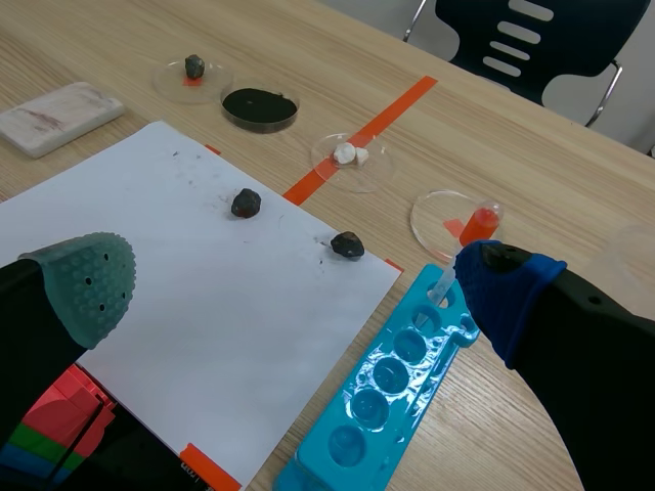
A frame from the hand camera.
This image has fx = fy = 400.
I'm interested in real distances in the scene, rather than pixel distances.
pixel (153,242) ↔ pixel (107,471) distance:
16.7 centimetres
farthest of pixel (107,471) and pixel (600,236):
pixel (600,236)
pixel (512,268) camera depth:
9.4 centimetres
